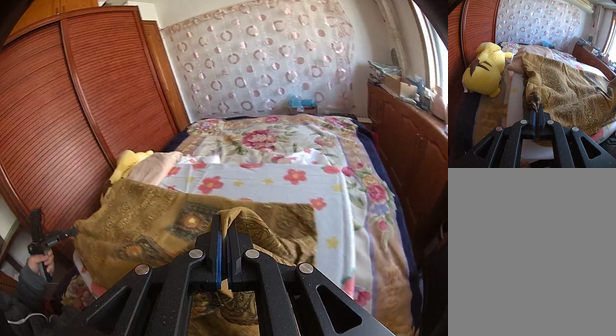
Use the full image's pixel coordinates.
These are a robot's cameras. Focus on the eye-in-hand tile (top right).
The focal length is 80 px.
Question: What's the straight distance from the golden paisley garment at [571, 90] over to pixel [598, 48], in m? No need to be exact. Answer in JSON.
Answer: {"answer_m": 2.18}

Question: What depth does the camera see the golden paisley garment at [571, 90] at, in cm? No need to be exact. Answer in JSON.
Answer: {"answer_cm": 20}

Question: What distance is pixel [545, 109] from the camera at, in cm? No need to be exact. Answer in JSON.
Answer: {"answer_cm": 15}

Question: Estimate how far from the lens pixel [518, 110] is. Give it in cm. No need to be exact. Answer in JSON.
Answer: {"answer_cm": 16}

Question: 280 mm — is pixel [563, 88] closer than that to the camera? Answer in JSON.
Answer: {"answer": true}

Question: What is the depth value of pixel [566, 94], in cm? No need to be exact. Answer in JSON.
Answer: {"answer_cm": 18}

